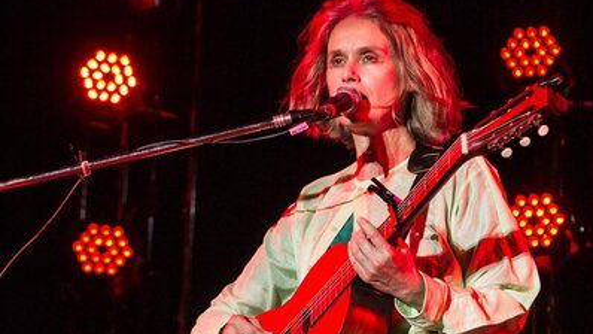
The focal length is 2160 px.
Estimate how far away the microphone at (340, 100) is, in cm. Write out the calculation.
Opposite edges: (327, 118), (356, 90)
Real span across the line of sight ≈ 12.2 cm
Span in the image = sqrt((356 - 327)^2 + (118 - 90)^2) = 40 px
Distance from the camera = focal length * real span / span in the image = 2160 * 12.2 / 40 = 658.8 cm
